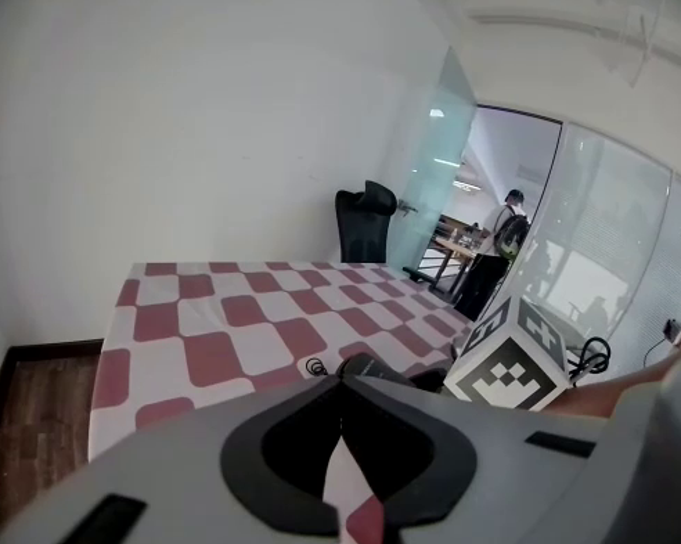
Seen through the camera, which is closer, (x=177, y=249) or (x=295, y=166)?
(x=177, y=249)

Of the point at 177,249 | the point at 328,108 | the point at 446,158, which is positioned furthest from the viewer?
the point at 446,158

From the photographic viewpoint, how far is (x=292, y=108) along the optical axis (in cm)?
80.3

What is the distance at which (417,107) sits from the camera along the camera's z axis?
1.20m

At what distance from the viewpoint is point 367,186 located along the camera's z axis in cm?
110.3

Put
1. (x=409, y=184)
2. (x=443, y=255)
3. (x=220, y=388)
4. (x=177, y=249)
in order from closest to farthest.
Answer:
(x=220, y=388), (x=177, y=249), (x=409, y=184), (x=443, y=255)

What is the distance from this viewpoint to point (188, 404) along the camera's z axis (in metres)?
0.17

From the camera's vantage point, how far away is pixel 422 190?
64.88 inches

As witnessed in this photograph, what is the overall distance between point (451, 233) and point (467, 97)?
1919mm

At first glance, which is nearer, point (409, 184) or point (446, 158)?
point (409, 184)

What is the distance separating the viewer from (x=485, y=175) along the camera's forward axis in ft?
7.83

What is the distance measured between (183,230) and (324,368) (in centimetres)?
88.2

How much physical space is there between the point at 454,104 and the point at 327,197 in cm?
148.0

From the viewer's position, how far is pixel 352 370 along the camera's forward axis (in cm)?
20.8

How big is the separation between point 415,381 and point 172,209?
0.99 meters

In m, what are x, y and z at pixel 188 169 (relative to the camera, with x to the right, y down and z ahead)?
(-0.600, -0.408, 0.674)

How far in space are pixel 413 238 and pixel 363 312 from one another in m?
1.65

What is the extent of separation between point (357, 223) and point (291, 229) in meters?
0.39

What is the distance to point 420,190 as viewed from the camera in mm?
1627

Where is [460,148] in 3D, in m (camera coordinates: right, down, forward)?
(1.183, -1.217, 1.730)

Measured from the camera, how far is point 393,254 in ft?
5.98

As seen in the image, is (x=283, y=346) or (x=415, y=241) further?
(x=415, y=241)

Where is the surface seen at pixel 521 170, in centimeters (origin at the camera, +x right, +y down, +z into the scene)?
(220.1, -123.2, 193.9)
